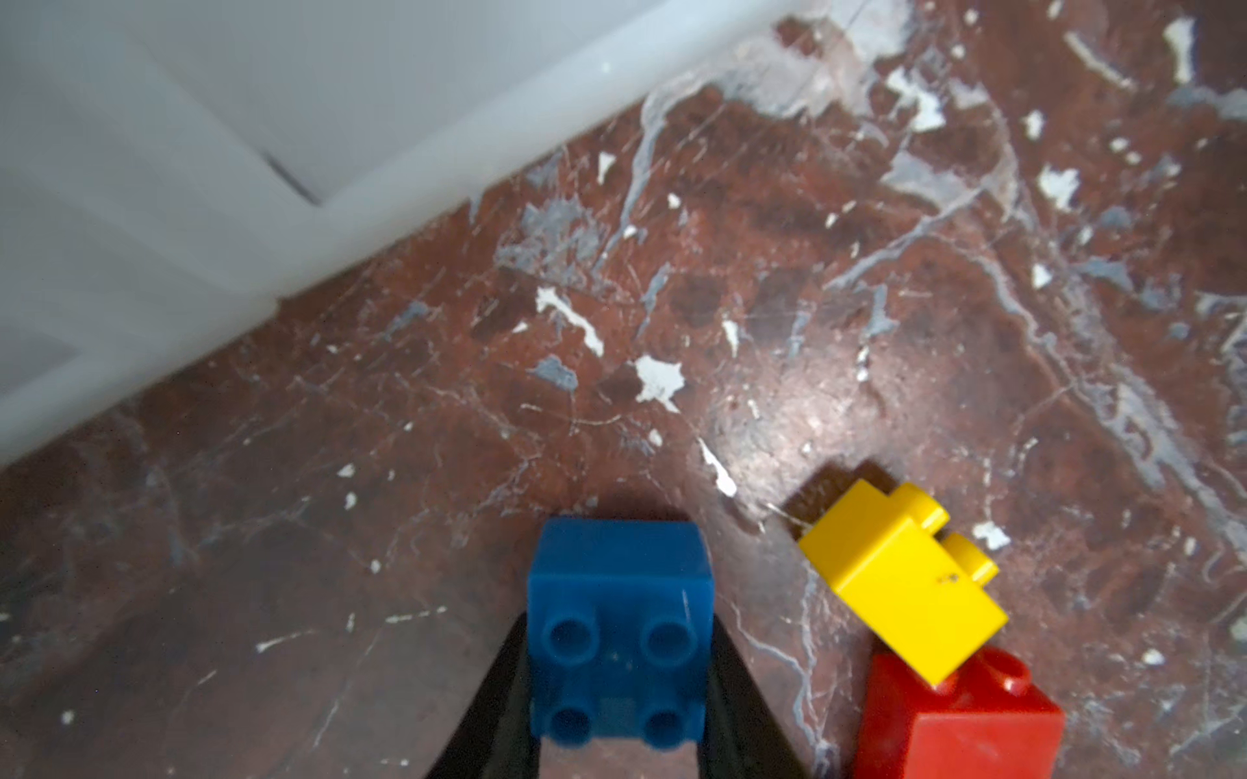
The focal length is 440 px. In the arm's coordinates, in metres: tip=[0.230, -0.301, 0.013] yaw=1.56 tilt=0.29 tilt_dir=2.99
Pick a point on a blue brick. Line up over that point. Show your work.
Blue brick: at (618, 631)
Where the gripper would land: (620, 634)
Offset right in the image: about -0.001 m
Offset up in the image: about 0.015 m
Image right, in the arm's axes = (cos(yaw), sin(yaw)) = (cos(1.56), sin(1.56)) = (0.011, 1.000)
Image up, in the arm's axes = (-sin(yaw), cos(yaw)) = (-1.000, 0.011)
Move = offset right * image right + offset up * image up = -0.001 * (0.011, 1.000) + 0.015 * (-1.000, 0.011) = (-0.015, -0.001) m
New position = tip + move = (0.230, -0.301) + (-0.015, -0.001) = (0.215, -0.302) m
Distance to move = sqrt((-0.015)^2 + (-0.001)^2) = 0.015 m
Lined up before moving (within 0.02 m)? 0.015 < 0.02, so yes
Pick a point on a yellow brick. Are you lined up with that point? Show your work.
Yellow brick: at (901, 579)
Where the gripper would land: (620, 634)
Offset right in the image: about 0.051 m
Offset up in the image: about 0.020 m
Image right, in the arm's axes = (cos(yaw), sin(yaw)) = (cos(1.56), sin(1.56)) = (0.011, 1.000)
Image up, in the arm's axes = (-sin(yaw), cos(yaw)) = (-1.000, 0.011)
Move = offset right * image right + offset up * image up = 0.051 * (0.011, 1.000) + 0.020 * (-1.000, 0.011) = (-0.019, 0.051) m
New position = tip + move = (0.230, -0.301) + (-0.019, 0.051) = (0.211, -0.250) m
Distance to move = sqrt((-0.019)^2 + 0.051^2) = 0.054 m
Lined up (within 0.02 m)? 0.054 >= 0.02, so no
